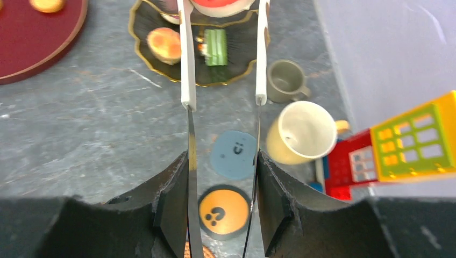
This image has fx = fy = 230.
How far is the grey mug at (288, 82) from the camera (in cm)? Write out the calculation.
Real size: about 7.1 cm
Edge pixels: (288, 60), (288, 100)
Apparent size = 100 - 60 = 40 px
Distance = focal length * real size / apparent size = 230 * 7.1 / 40 = 40.8 cm
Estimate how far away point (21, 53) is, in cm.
39.4
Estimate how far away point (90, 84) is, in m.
0.398
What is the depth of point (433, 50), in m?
0.326
